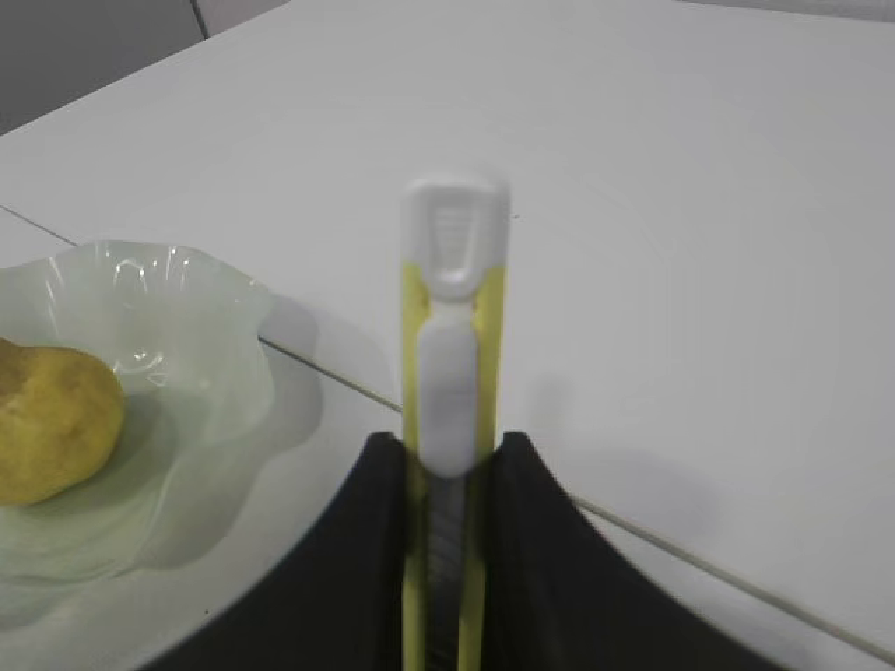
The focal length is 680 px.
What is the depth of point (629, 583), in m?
0.074
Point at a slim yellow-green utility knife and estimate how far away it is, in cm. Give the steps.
Position in the image: (455, 215)
Edges: (404, 422), (494, 422)
Size in pixels = 494 − 404 = 90 px
True size ≈ 1.3 cm
Depth = focal length × true size ÷ size in pixels = 680 × 1.3 ÷ 90 = 9.8 cm
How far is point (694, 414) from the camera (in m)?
0.310
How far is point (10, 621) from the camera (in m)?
0.274
